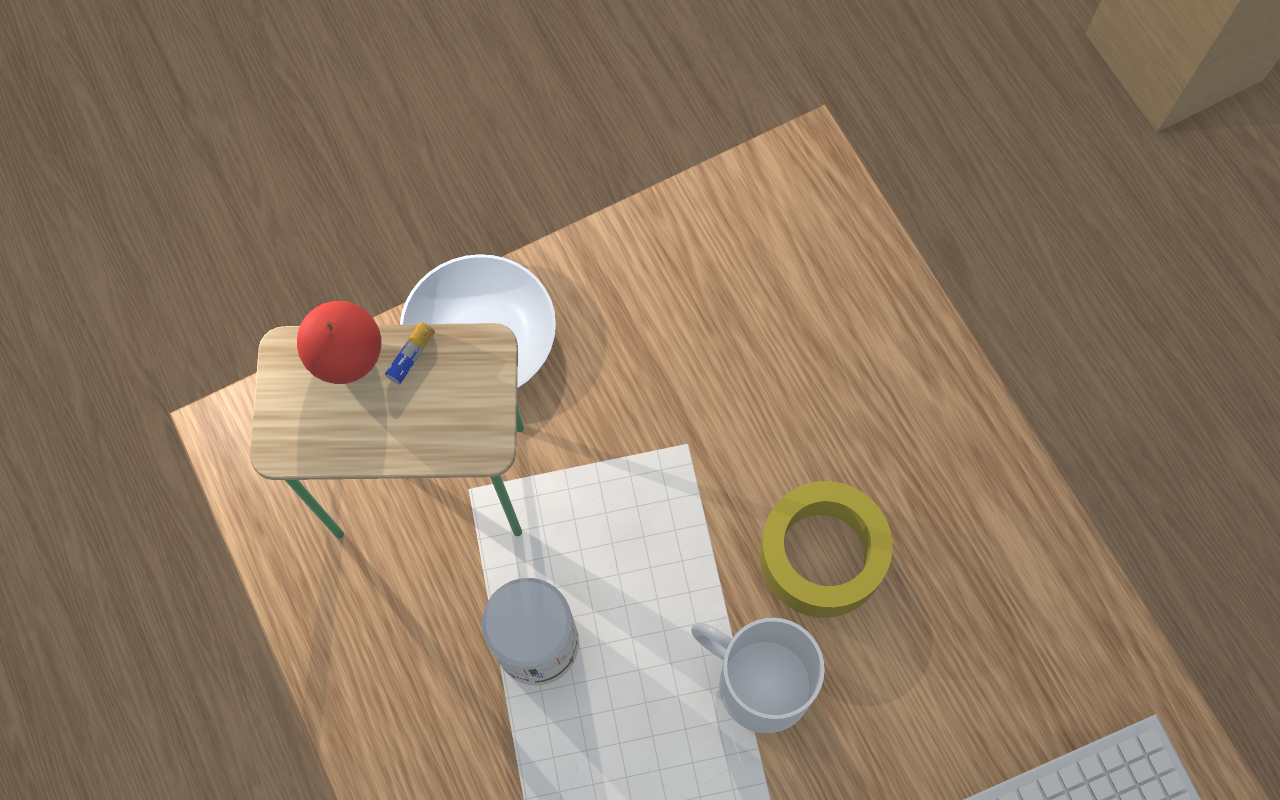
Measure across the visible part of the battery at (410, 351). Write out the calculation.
Real span: about 5.1 cm
Endpoints: (391, 380), (428, 325)
Span in pixels = sqrt((428 - 391)^2 + (380 - 325)^2) = 66 px
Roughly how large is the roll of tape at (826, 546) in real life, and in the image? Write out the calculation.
Real span: about 11.9 cm
Endpoints: (795, 609), (855, 488)
Span in pixels = sqrt((855 - 795)^2 + (609 - 488)^2) = 135 px
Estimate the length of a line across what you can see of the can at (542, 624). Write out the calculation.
Real span: about 7.1 cm
Endpoints: (495, 655), (568, 607)
Span in pixels = sqrt((568 - 495)^2 + (655 - 607)^2) = 87 px
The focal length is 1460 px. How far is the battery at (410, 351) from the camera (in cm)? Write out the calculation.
Depth = focal length * real span / span in pixels = 1460 * 5.1 / 66 = 112.8 cm
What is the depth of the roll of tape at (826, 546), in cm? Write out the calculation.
Depth = focal length * real span / span in pixels = 1460 * 11.9 / 135 = 128.7 cm
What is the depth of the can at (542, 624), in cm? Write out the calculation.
Depth = focal length * real span / span in pixels = 1460 * 7.1 / 87 = 119.1 cm
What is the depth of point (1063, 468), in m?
2.317
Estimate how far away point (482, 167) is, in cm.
251.0
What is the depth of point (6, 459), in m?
2.353
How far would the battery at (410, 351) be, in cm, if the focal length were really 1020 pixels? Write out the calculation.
Depth = focal length * real span / span in pixels = 1020 * 5.1 / 66 = 78.8 cm
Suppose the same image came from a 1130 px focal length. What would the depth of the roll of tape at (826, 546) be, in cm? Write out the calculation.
Depth = focal length * real span / span in pixels = 1130 * 11.9 / 135 = 99.6 cm
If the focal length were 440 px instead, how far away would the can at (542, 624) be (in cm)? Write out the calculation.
Depth = focal length * real span / span in pixels = 440 * 7.1 / 87 = 35.9 cm
